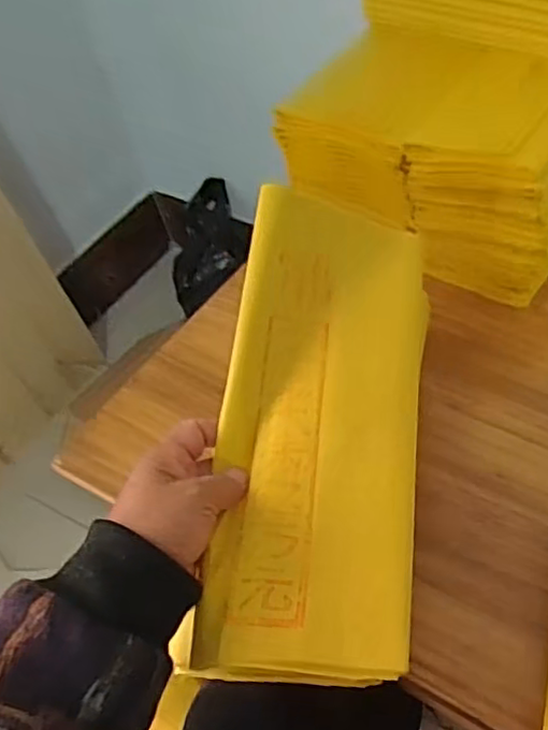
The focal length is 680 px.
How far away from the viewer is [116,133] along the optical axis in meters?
1.38

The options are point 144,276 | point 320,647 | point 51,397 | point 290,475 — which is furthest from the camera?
point 144,276

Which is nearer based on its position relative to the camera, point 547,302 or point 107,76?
point 547,302

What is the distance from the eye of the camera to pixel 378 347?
439mm

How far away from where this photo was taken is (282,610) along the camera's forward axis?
0.34 metres

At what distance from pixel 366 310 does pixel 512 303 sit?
0.23m

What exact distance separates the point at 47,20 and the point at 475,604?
1174 millimetres

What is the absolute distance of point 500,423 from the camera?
536 mm

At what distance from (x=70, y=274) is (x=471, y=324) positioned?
2.850 feet

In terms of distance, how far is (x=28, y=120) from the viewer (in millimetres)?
1255

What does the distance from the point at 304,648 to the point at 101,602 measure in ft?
0.34

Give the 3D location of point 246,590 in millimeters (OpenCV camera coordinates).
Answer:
(-15, 121, 350)

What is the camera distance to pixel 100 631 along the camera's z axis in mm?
301

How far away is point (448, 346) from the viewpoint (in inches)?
24.32

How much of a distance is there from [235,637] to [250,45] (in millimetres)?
1350

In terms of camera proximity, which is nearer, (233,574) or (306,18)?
(233,574)

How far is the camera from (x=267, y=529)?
374 mm

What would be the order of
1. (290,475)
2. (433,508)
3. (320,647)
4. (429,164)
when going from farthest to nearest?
(429,164) → (433,508) → (290,475) → (320,647)

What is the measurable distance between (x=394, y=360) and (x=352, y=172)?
259mm

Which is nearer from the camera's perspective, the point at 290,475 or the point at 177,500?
the point at 177,500

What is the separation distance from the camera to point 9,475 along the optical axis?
3.908ft

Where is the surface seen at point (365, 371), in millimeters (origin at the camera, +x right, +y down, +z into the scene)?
(58, 7, 430)

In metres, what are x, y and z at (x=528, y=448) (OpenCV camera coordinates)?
(0.203, 0.066, 0.519)
